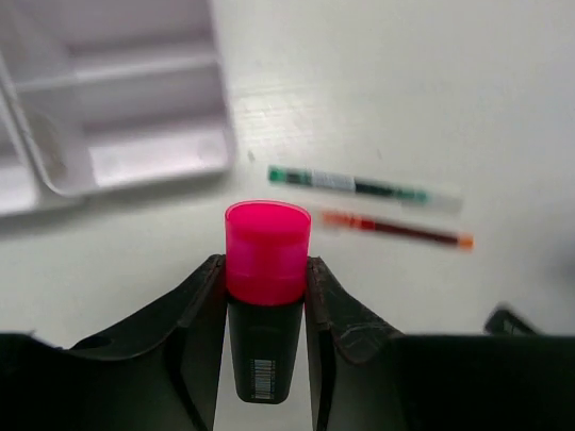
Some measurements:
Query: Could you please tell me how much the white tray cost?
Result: I'm sorry, but the tray's price can't be told from the photo.
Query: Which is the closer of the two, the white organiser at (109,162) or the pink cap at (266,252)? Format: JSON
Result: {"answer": "pink cap"}
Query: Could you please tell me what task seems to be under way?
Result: The gripper seems to be picking up or moving a marker-like object, perhaps to tidy the table.
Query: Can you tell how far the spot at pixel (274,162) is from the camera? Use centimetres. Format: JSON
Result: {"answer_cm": 29}
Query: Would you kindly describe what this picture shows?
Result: A black gripper holds a pink and black marker-like object above a white surface, with a green pen, an orange-red pen and a white compartmented tray lying nearby.
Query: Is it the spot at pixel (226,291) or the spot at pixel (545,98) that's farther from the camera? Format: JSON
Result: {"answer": "spot at pixel (545,98)"}
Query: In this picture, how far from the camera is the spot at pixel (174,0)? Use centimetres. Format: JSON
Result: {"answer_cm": 27}
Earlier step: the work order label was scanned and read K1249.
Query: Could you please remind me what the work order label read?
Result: It read K1249.
